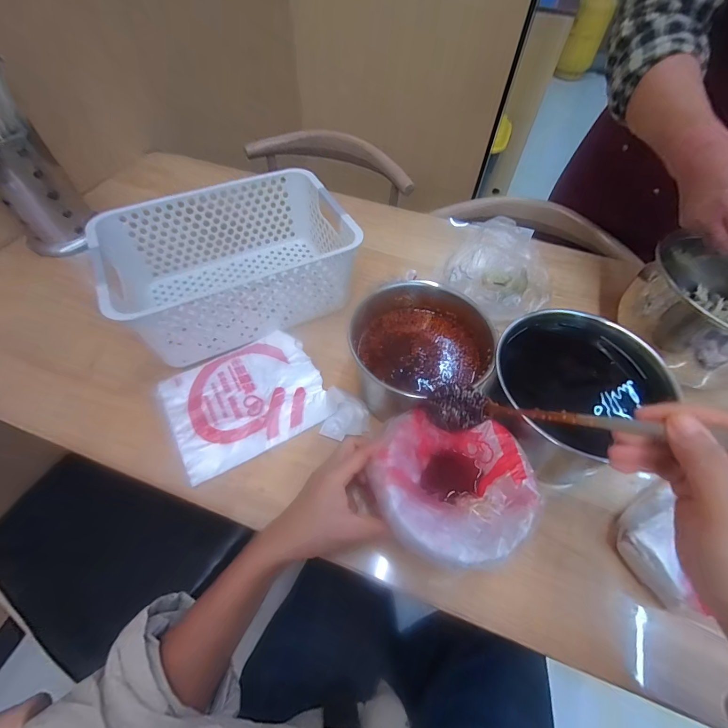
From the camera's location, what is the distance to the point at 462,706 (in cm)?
47.9

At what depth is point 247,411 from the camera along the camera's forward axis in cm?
42.7

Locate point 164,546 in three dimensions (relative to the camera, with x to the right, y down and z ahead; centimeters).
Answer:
(-48.6, 44.5, 85.6)

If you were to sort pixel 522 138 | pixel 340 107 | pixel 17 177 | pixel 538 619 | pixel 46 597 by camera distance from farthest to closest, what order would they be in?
pixel 522 138 → pixel 340 107 → pixel 46 597 → pixel 17 177 → pixel 538 619

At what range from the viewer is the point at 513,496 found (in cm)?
32.2

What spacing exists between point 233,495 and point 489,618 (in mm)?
277

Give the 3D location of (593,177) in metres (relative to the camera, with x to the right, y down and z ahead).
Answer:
(0.423, -0.343, 0.647)

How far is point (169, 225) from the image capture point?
49.5cm

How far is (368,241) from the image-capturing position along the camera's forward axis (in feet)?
2.010

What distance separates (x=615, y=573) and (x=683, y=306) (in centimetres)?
31.2

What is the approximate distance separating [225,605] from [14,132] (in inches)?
24.78

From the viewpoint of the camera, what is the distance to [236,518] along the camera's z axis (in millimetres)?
368

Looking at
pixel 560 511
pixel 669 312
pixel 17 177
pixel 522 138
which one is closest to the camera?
pixel 560 511

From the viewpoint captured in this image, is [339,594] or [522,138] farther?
[522,138]

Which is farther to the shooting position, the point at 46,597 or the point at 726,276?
the point at 46,597

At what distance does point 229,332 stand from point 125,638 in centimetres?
32.5

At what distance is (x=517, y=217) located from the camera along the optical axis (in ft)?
2.373

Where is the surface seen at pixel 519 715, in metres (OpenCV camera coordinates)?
(0.205, 0.461, 0.462)

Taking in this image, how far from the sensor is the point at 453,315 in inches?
17.41

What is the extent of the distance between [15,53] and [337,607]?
38.27 inches

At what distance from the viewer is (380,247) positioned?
61.1 cm

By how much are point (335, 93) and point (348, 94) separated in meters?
0.044
